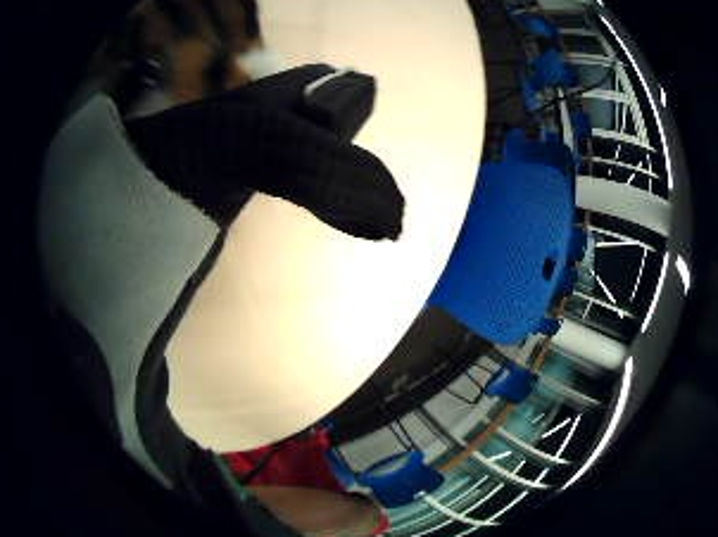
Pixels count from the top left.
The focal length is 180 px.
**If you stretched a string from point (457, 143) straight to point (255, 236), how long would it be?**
That's roughly 16.3 cm.

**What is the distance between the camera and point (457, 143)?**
About 11.5 cm from the camera.

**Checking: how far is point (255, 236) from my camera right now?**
Around 7.6 cm.

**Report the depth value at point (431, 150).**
About 10.5 cm from the camera.

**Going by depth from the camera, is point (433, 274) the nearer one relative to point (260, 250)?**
No.

